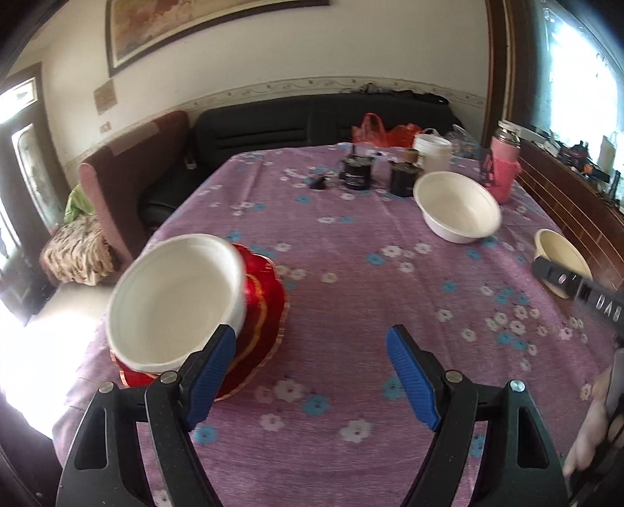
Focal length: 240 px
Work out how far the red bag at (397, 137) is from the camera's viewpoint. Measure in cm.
I'd estimate 105.9 centimeters.
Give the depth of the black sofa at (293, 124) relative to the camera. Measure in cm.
Approximately 130.5 centimeters.
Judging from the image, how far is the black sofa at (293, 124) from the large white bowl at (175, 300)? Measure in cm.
roughly 139.1 centimeters
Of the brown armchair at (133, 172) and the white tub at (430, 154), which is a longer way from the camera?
The brown armchair is more distant.
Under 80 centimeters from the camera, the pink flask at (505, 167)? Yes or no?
yes
